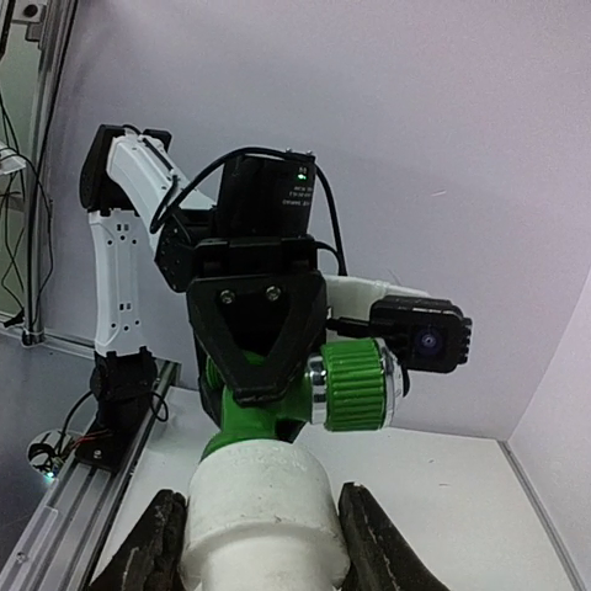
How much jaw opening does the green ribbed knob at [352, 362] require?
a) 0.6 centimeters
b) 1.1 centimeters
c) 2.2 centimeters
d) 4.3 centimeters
c
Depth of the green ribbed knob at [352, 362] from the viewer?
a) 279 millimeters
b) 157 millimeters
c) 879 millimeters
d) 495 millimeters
b
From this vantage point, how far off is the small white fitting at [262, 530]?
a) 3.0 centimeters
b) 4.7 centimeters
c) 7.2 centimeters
c
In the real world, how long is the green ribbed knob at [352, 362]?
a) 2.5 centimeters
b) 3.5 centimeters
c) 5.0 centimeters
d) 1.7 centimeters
b
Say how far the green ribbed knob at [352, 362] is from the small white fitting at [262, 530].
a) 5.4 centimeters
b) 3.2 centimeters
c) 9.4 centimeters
c
